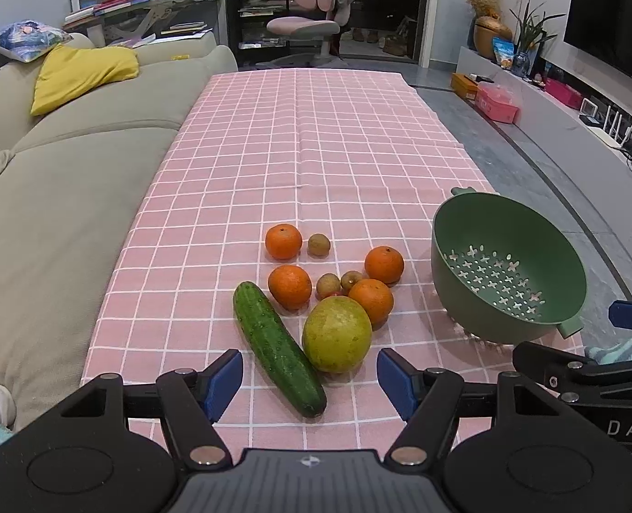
What's the camera-distance offset of the spot at pixel (x=552, y=131) beyond the spot at pixel (x=187, y=414) in cm?
The spot at pixel (x=552, y=131) is 141.0 centimetres farther back.

What's the camera-distance offset of the spot at pixel (x=328, y=359) beyond the spot at pixel (x=156, y=476) in cm?
The spot at pixel (x=328, y=359) is 22.4 centimetres farther back.

What's the camera-distance offset of the spot at pixel (x=577, y=118) beyond the spot at pixel (x=78, y=267) in cm?
The spot at pixel (x=577, y=118) is 91.8 centimetres farther back.

how far is it the spot at pixel (x=577, y=118) to the spot at pixel (x=78, y=267)
Give it in cm.
Close to 209.1 centimetres.

What distance separates the spot at pixel (x=118, y=228) from the camera in cm?
It's about 45.7 centimetres away.

